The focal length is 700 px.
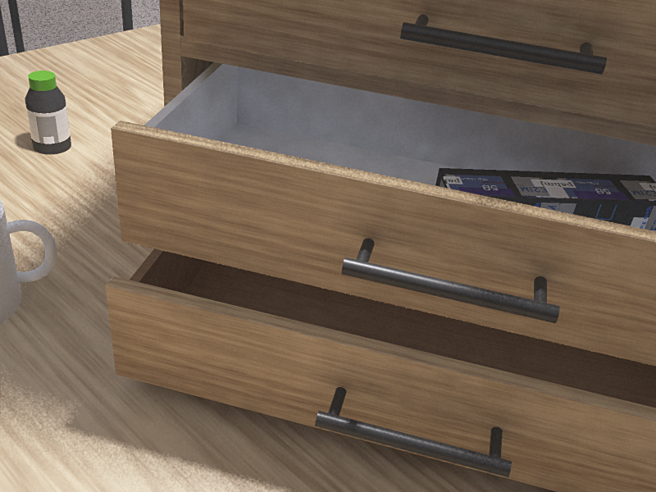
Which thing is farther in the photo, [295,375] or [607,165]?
[607,165]

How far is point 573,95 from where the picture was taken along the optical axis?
0.49 m

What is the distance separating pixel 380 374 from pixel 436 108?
0.26m

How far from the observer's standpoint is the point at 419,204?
43.7 centimetres

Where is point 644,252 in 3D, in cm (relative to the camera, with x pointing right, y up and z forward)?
(18.8, -0.4, 41.7)

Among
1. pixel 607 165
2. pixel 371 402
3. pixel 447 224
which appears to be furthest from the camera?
pixel 607 165

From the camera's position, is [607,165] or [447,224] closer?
[447,224]

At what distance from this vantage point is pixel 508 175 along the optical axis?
56.9 centimetres

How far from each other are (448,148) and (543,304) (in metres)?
0.26

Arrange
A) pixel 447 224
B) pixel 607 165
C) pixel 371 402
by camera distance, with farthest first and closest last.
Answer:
pixel 607 165
pixel 371 402
pixel 447 224

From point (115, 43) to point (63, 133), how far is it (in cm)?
37.6

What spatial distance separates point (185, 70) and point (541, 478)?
16.60 inches

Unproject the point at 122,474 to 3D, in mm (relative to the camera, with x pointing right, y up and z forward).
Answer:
(-149, -165, 508)

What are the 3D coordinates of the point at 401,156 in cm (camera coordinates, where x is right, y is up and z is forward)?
(6.9, 8.5, 66.2)

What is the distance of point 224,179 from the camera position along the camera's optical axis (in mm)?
463

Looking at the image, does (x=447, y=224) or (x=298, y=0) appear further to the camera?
(x=298, y=0)

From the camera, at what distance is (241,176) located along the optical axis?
458 millimetres

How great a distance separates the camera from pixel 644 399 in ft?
1.94

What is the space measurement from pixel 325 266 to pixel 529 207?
0.463 feet

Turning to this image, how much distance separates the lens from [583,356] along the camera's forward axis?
0.63m

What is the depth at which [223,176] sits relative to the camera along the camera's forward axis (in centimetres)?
46.2

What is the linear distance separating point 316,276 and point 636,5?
275 millimetres

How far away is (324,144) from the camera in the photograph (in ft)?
2.19
